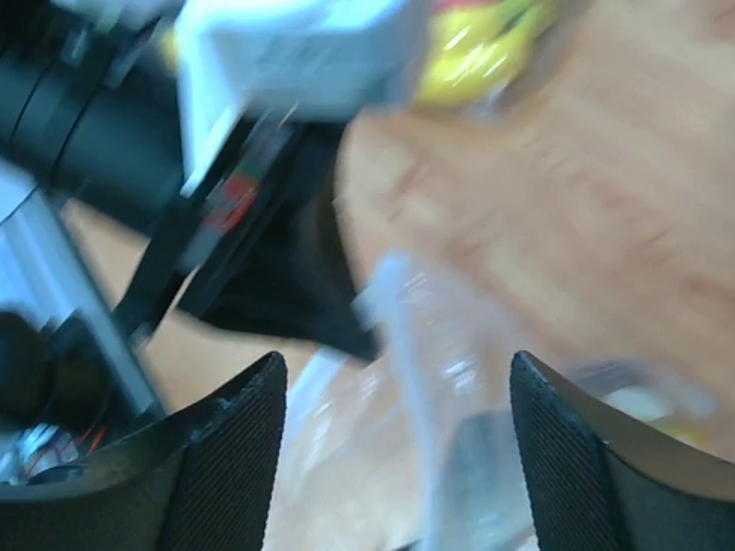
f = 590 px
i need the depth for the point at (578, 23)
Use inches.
19.2 in
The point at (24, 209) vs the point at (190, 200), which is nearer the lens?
The point at (190, 200)
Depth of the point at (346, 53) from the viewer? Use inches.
4.8 in
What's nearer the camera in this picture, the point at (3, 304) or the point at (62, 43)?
The point at (62, 43)
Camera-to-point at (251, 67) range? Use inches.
5.1 in
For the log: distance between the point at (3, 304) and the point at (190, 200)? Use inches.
24.3 in
